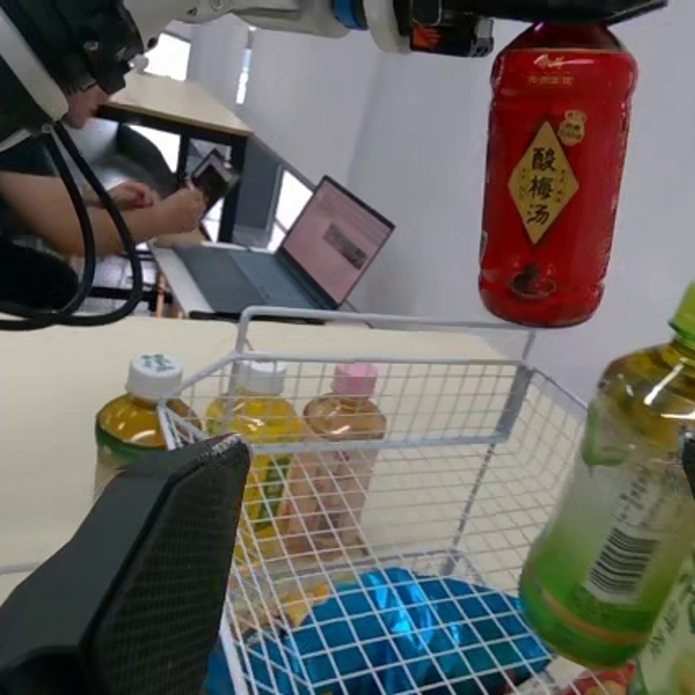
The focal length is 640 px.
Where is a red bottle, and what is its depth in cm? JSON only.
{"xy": [557, 172], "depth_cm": 21.2}
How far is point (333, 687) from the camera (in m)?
0.280
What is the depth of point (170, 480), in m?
0.074
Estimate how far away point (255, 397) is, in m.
0.390
